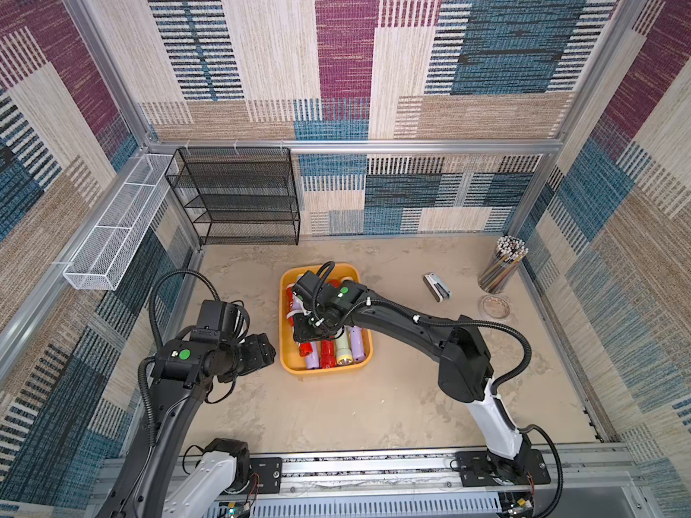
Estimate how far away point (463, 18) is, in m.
0.732
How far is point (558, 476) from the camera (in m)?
0.719
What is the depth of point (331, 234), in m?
1.262
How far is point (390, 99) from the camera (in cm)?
87.2
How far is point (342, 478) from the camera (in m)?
0.749
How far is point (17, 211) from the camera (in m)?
0.578
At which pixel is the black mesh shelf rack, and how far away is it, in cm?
(234, 196), 111.3 cm
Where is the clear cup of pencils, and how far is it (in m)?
(510, 250), 0.928 m
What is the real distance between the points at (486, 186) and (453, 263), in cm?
28.1
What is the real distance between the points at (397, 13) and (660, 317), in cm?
85.6
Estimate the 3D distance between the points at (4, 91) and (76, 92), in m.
0.177
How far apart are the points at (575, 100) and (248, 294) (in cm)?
108.6
